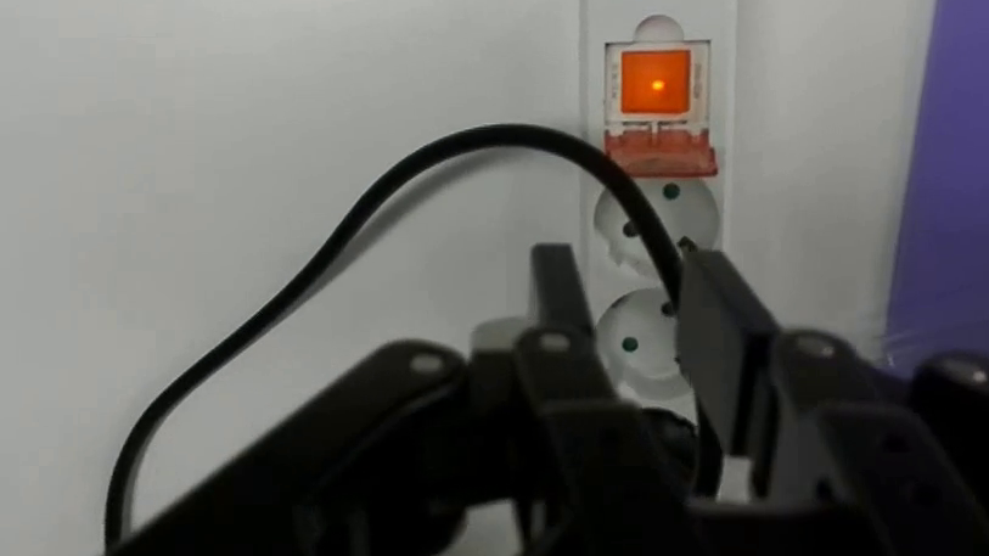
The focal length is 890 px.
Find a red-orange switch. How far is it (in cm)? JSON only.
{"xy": [653, 71], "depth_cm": 28.2}
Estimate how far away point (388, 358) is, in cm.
12.5
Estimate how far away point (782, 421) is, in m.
0.126
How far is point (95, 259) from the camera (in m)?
0.361
